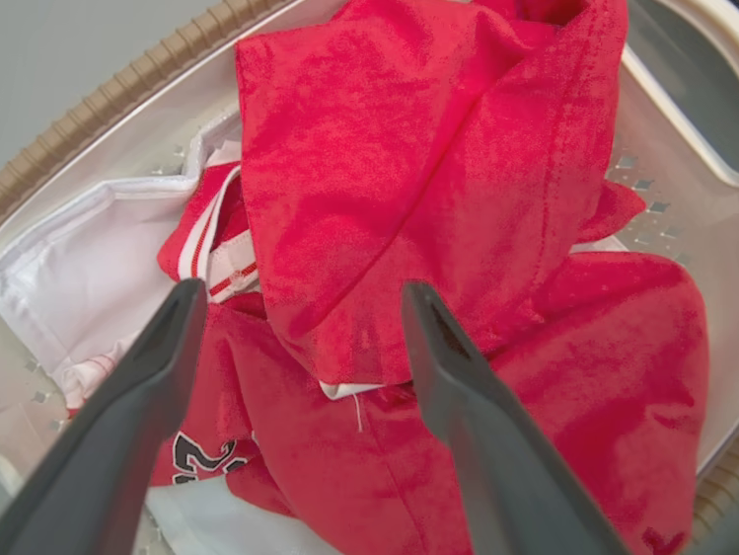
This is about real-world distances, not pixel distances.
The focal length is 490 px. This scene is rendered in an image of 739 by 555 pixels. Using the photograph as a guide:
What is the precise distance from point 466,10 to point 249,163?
9.4 cm

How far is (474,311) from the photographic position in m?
0.185

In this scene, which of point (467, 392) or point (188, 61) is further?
point (188, 61)

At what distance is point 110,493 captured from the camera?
5.8cm

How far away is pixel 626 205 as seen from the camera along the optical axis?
0.218 metres

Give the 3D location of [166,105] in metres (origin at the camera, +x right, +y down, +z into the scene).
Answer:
(-0.074, -0.064, 0.166)

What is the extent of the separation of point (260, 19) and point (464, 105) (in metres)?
0.081

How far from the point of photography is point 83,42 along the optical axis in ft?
0.933

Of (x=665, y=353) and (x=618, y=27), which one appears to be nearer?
(x=618, y=27)

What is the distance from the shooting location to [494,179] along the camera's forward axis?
0.597ft

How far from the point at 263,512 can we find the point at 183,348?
15.8 cm

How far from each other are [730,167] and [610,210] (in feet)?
0.146

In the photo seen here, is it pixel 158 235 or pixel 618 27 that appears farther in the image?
pixel 158 235

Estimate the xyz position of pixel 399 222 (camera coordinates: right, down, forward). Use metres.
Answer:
(0.011, -0.021, 0.184)

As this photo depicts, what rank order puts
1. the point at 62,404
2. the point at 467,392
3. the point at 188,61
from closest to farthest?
the point at 467,392, the point at 188,61, the point at 62,404

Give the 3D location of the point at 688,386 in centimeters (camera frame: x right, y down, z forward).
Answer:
(11.5, 4.0, 19.1)

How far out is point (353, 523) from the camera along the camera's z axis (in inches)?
6.81

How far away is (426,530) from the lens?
170mm

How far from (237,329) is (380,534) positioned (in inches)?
3.54

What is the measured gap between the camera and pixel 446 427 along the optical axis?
85 millimetres

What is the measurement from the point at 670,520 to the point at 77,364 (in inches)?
8.64

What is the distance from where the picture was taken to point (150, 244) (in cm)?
20.4

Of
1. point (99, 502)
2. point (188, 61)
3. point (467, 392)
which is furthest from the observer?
point (188, 61)
